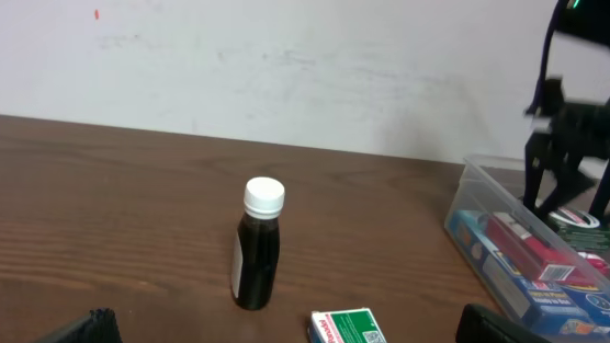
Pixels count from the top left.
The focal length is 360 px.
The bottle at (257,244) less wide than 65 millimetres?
Yep.
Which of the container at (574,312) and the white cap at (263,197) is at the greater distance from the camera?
container
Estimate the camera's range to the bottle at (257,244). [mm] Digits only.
276
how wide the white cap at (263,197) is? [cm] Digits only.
2.8
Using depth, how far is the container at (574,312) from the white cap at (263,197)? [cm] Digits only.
29.8
